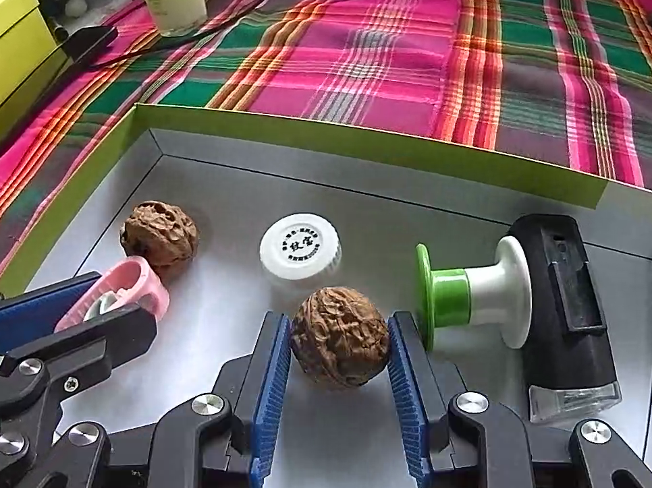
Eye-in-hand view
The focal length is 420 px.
Imagine someone sliding the brown walnut over to the pink clip. Right or left, in the image? Answer in JSON.
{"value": "left"}
Pretend the robot grabs the white bottle cap near (301, 249) and brings it to the pink clip. Does the gripper carry it left or right in the frame? Answer in JSON.
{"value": "left"}
Is the white bottle cap near (301, 249) narrow enough to fit between the fingers when they open to 0.015 metres? Answer in JSON.
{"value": false}
In the photo, compared with the brown walnut, is the white bottle cap near (301, 249) down or up? Answer in JSON.
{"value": "up"}
